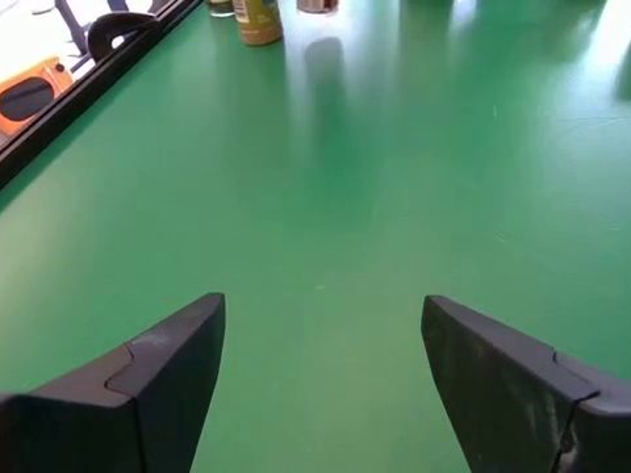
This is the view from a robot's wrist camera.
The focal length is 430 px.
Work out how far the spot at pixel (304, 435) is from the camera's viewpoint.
177 mm
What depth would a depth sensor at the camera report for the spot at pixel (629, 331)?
192 mm
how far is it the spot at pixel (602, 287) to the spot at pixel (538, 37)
253 mm
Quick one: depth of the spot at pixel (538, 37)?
367 mm
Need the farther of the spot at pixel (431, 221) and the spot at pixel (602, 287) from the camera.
the spot at pixel (431, 221)
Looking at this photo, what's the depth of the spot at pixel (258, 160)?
306 mm
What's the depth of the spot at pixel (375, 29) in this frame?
420 mm
